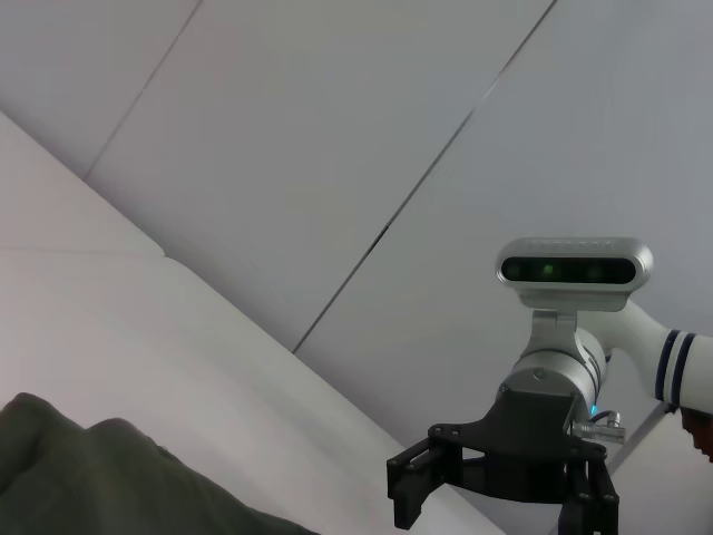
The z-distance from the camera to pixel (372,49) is 88.1 centimetres.
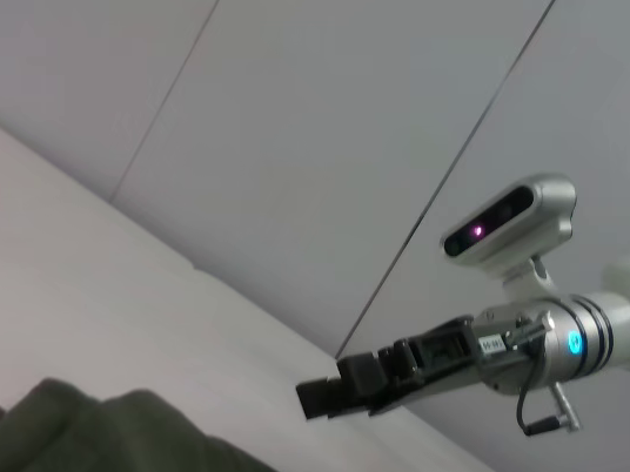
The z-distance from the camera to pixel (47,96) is 104.4 centimetres.
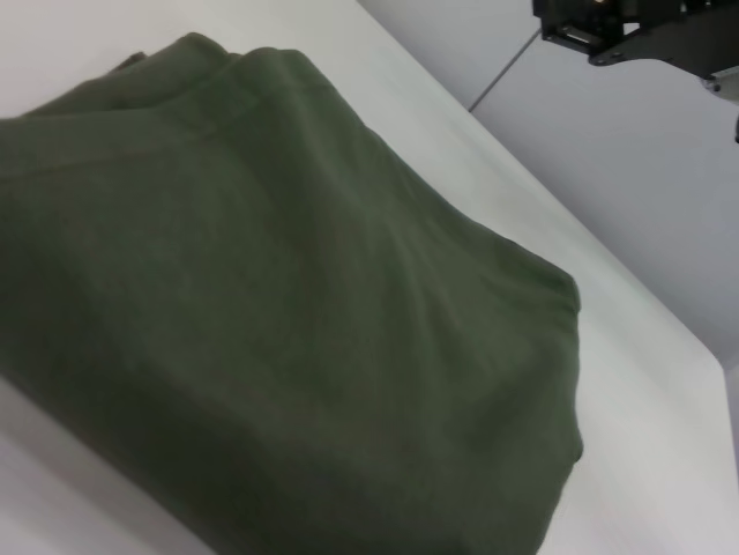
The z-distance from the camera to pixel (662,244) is 78.9 centimetres.
